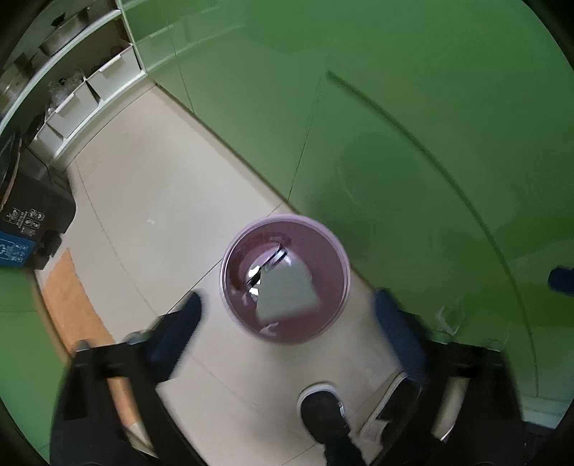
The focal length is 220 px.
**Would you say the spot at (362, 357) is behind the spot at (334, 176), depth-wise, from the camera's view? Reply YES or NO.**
YES.

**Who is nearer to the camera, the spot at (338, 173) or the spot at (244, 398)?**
The spot at (338, 173).

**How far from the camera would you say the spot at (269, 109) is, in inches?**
11.3 inches.

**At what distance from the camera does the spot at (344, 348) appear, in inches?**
20.0 inches.

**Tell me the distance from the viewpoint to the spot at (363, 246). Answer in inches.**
15.6 inches.

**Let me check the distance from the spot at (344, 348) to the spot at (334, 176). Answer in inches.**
17.5 inches.

